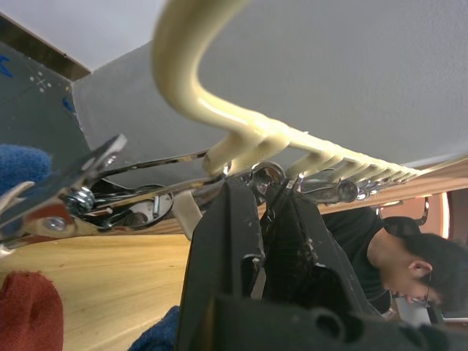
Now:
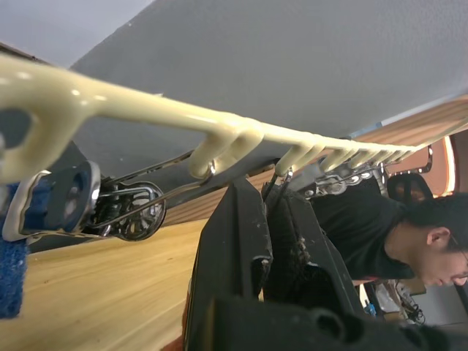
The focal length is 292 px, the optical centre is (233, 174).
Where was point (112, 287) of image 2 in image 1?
[118, 283]
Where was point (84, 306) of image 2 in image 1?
[90, 296]
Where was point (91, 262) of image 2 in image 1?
[103, 256]
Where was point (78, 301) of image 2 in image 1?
[86, 290]
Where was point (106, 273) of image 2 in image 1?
[114, 269]
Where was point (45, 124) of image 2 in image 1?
moved
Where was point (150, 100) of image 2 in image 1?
moved
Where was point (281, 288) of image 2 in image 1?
on the gripper
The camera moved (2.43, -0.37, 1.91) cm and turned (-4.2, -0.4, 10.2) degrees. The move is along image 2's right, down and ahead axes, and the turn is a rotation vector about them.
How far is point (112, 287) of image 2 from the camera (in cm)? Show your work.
Match in image 1: (118, 283)
Lens distortion: small
With the camera's turn undone = (118, 283) rotated by (4.2, 0.4, -10.2) degrees = (142, 277)
Disparity in x = 142 − 112 = 30 px
Pixels from centre = 142 − 233 = -91 px
Depth = (focal length × move right − pixels from centre × move ahead) / disparity = (292 × 2.43 − (-91) × 1.91) / 30 = (709.56 − (-173.81)) / 30 = 883.37 / 30 = 29.4 cm
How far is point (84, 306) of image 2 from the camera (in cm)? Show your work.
Match in image 1: (90, 296)
Lens distortion: small
With the camera's turn undone = (90, 296) rotated by (4.2, 0.4, -10.2) degrees = (118, 293)
Disparity in x = 118 − 84 = 34 px
Pixels from centre = 118 − 233 = -115 px
Depth = (focal length × move right − pixels from centre × move ahead) / disparity = (292 × 2.43 − (-115) × 1.91) / 34 = (709.56 − (-219.65)) / 34 = 929.21 / 34 = 27.3 cm
